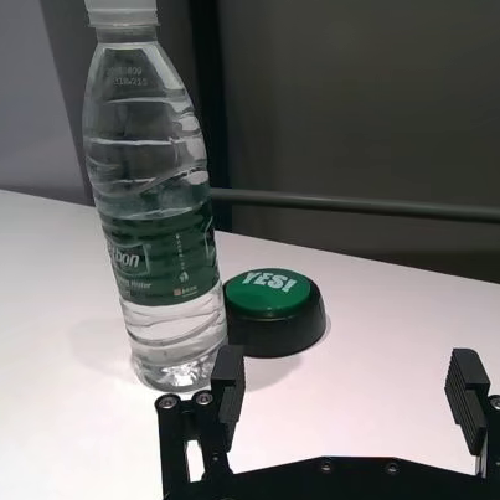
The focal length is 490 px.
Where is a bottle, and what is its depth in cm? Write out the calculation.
Location: (142, 130)
Opposite edges: (95, 199), (207, 186)
Size in pixels = sqrt((207 - 95)**2 + (199 - 186)**2) = 113 px
Physical size ~ 5.9 cm
Distance = focal length * physical size / size in pixels = 490 * 5.9 / 113 = 25.6 cm
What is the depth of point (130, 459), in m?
0.27
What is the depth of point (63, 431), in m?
0.29
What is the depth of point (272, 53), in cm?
84.0
